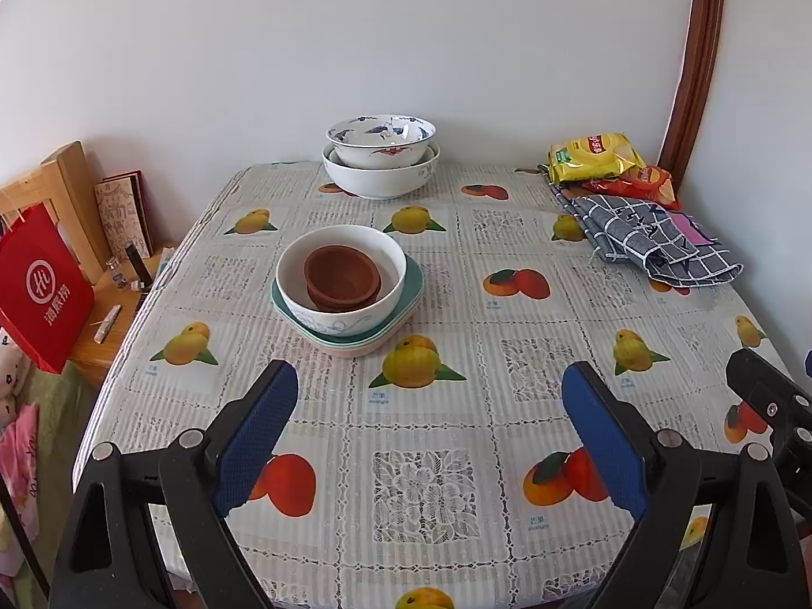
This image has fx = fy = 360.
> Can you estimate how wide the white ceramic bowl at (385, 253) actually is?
The white ceramic bowl at (385, 253) is roughly 12.0 cm across.
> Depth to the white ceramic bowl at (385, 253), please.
In this image, the depth of the white ceramic bowl at (385, 253) is roughly 35.4 cm.
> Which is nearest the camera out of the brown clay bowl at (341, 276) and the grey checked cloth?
Comparing the brown clay bowl at (341, 276) with the grey checked cloth, the nearer to the camera is the brown clay bowl.
